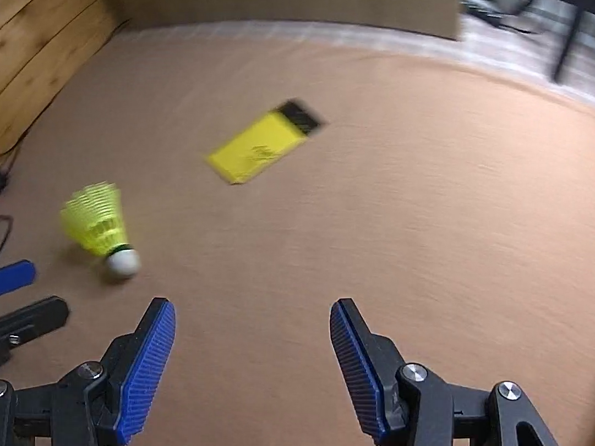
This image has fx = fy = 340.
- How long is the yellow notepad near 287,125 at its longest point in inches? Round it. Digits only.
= 4
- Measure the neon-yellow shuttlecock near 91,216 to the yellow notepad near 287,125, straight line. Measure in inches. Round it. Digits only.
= 7
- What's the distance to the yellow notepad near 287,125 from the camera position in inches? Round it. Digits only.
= 12
